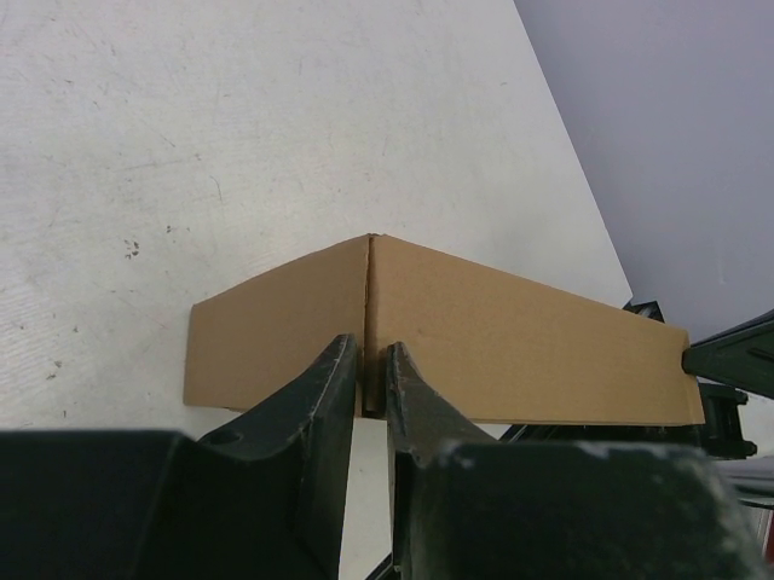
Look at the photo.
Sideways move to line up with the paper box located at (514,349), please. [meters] Right by 0.058 m
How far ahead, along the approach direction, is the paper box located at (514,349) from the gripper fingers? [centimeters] 2.5 cm
